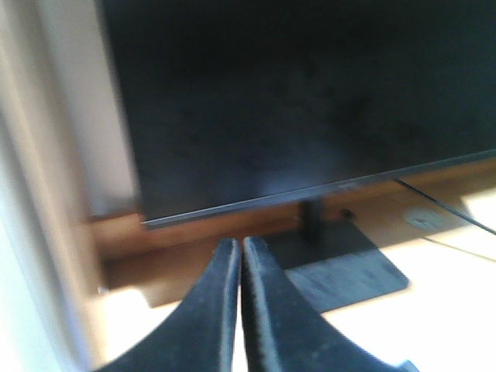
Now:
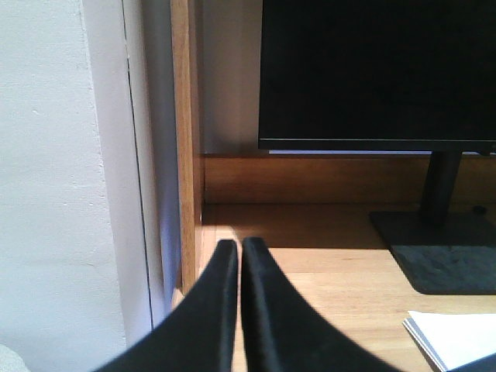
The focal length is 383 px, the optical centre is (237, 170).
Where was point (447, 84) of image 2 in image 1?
[295, 146]
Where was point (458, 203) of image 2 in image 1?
[330, 209]
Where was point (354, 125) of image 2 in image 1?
[225, 194]
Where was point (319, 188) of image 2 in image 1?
[212, 224]
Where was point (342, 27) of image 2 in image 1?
[197, 117]
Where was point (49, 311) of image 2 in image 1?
out of view
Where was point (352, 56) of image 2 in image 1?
[211, 138]
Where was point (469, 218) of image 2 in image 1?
[338, 225]
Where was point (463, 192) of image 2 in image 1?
[332, 199]
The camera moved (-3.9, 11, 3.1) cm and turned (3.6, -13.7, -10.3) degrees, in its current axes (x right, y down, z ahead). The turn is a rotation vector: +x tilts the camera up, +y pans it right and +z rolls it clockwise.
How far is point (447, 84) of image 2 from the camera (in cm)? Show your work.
In image 1: (295, 146)
Lens distortion: small
Corrected for the turn = (295, 146) rotated by (-3.6, 13.7, 10.3) degrees = (395, 189)
Disparity in y = 189 - 84 = 105 px
Pixels from centre = 189 - 170 = 19 px
Depth = (focal length * move down - pixels from centre * move ahead) / disparity = (383 * 11 - 19 * 3.1) / 105 = (4213 - 58.9) / 105 = 4154.1 / 105 = 39.6 cm
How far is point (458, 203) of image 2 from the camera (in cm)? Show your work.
In image 1: (330, 209)
Lens distortion: small
Corrected for the turn = (330, 209) rotated by (-3.6, 13.7, 10.3) degrees = (424, 265)
Disparity in y = 265 - 203 = 62 px
Pixels from centre = 265 - 170 = 95 px
Depth = (focal length * move down - pixels from centre * move ahead) / disparity = (383 * 11 - 95 * 3.1) / 62 = (4213 - 294.5) / 62 = 3918.5 / 62 = 63.2 cm
